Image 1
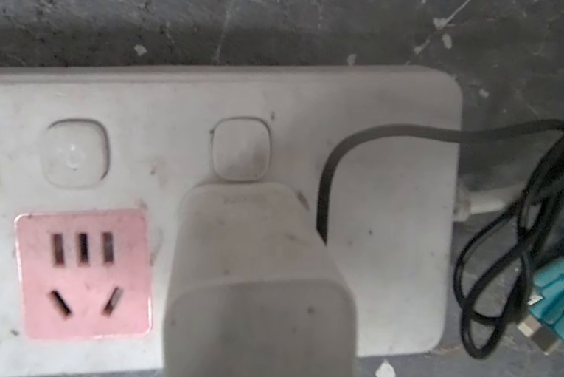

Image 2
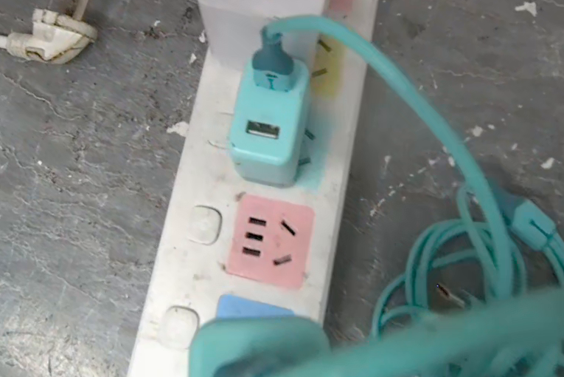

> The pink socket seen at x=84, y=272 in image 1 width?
Best guess: 3.3 centimetres.
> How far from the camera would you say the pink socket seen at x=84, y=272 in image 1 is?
It's about 13.1 centimetres away.
